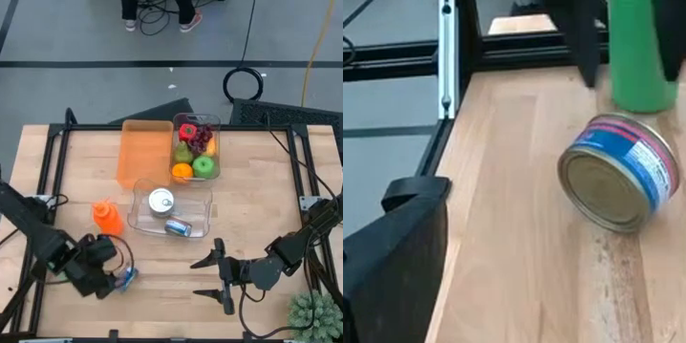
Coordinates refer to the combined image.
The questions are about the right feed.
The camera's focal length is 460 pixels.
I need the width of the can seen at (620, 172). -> 78mm
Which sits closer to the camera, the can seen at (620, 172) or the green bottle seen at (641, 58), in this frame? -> The can
